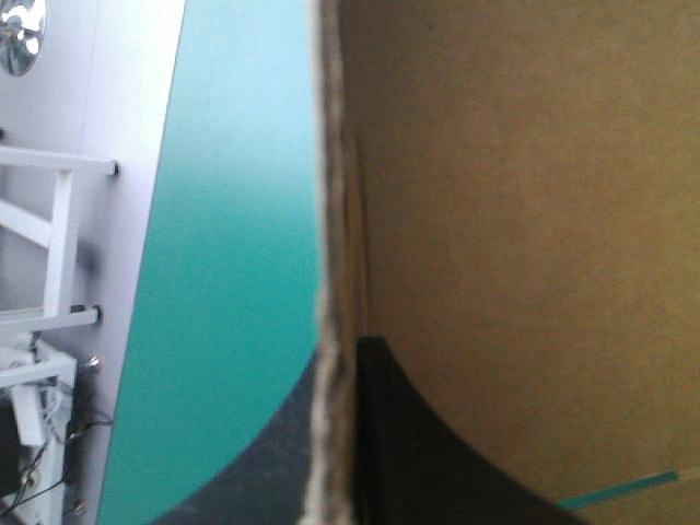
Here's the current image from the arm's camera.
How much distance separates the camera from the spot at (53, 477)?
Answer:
197.0cm
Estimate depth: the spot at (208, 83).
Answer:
47.4cm
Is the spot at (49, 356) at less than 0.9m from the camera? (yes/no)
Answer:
no
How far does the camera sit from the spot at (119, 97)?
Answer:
195.7cm
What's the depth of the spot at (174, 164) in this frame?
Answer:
50.3cm
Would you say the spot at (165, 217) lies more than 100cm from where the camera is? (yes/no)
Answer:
no
